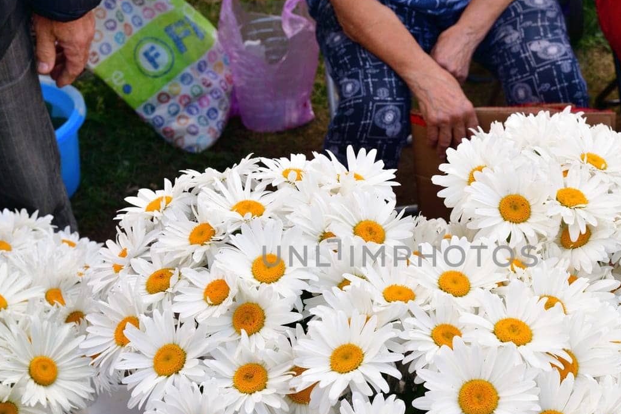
the pink plastic bag seen at (271, 63) z-depth: 2.69 m
distance the surface at (0, 93) to the blue floral patterned trousers seen at (501, 53): 0.88 m
Euclidean the pink plastic bag seen at (271, 63)–the blue plastic bucket seen at (63, 135): 0.58 m
camera-to-cardboard box seen at (484, 121) distance: 1.98 m
